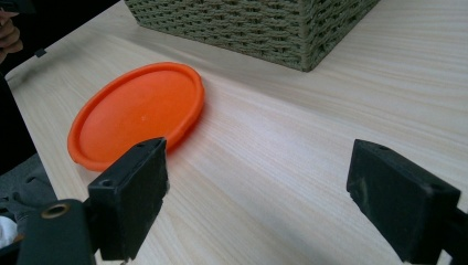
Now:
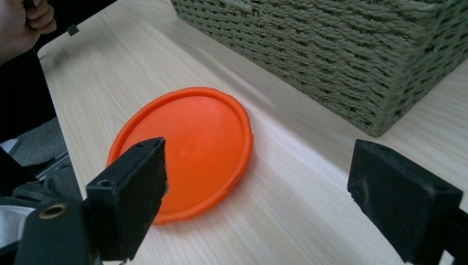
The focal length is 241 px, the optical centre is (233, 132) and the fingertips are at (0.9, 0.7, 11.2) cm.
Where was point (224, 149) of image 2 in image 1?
[179, 106]
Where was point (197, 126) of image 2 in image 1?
[154, 95]
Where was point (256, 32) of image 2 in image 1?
[199, 9]
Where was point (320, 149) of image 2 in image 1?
[264, 90]
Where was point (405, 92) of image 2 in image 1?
[319, 25]
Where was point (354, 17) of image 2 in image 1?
out of view
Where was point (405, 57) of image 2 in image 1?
out of view
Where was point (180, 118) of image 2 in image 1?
[138, 93]
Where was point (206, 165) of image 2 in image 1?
[164, 121]
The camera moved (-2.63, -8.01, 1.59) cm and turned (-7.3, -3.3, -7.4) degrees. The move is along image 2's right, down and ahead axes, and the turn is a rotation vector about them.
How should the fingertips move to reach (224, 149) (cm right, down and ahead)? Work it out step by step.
Match in image 1: (179, 106)
Lens distortion: small
Without the rotation = (179, 106) rotated by (7.3, 3.3, 7.4) degrees = (198, 69)
Disparity in y = 69 - 149 = -80 px
Pixels from centre = 69 - 132 = -63 px
Depth = (focal length * move down - pixels from centre * move ahead) / disparity = (241 * (-8.01) - (-63) * 1.59) / (-80) = (-1930.41 - (-100.17)) / (-80) = -1830.24 / (-80) = 22.9 cm
Right of the camera = (x - centre x) * depth / focal length = (224 - 233) * 22.9 / 241 = -0.9 cm
Down from the camera = (y - centre y) * depth / focal length = (149 - 132) * 22.9 / 241 = 1.6 cm
Offset = (right, down, depth) - fingertips = (-0.9, 1.6, 22.9) - (0.9, 0.7, 11.2) = (-1.8, 0.9, 11.7) cm
Would the fingertips close on that exact spot? no
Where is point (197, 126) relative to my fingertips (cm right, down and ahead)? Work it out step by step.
Match in image 1: (154, 95)
Lens distortion: small
Without the rotation = (154, 95) rotated by (7.3, 3.3, 7.4) degrees = (174, 54)
Disparity in y = 54 - 126 = -72 px
Pixels from centre = 54 - 132 = -78 px
Depth = (focal length * move down - pixels from centre * move ahead) / disparity = (241 * (-8.01) - (-78) * 1.59) / (-72) = (-1930.41 - (-124.02)) / (-72) = -1806.39 / (-72) = 25.1 cm
Right of the camera = (x - centre x) * depth / focal length = (197 - 233) * 25.1 / 241 = -3.7 cm
Down from the camera = (y - centre y) * depth / focal length = (126 - 132) * 25.1 / 241 = -0.6 cm
Offset = (right, down, depth) - fingertips = (-3.7, -0.6, 25.1) - (0.9, 0.7, 11.2) = (-4.6, -1.3, 13.9) cm
Would the fingertips close on that exact spot? no
